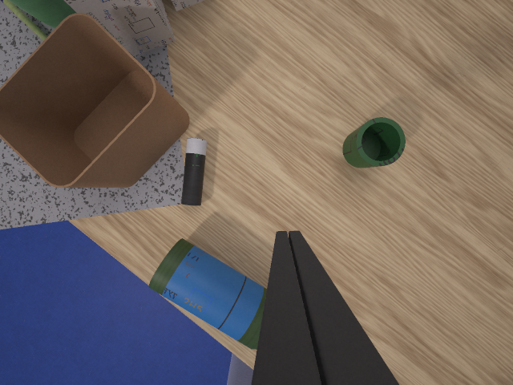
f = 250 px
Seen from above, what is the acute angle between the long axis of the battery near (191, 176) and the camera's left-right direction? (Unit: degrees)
84
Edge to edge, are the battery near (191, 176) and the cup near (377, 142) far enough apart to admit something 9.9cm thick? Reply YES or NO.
YES
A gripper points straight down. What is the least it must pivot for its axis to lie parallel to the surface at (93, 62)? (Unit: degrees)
0
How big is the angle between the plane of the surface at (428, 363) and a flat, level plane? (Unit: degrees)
0
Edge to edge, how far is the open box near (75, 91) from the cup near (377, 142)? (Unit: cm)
17.0
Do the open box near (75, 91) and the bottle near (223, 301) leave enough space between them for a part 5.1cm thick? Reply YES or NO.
YES
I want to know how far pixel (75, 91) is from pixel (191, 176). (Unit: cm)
13.6
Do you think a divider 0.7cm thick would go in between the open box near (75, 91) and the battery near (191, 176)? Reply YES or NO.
YES
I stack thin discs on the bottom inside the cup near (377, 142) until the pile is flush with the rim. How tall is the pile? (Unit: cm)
3.5
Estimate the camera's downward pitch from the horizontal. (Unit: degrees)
89
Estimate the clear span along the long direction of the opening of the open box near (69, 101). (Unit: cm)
11.1
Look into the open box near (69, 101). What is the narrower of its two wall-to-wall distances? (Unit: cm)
8.7
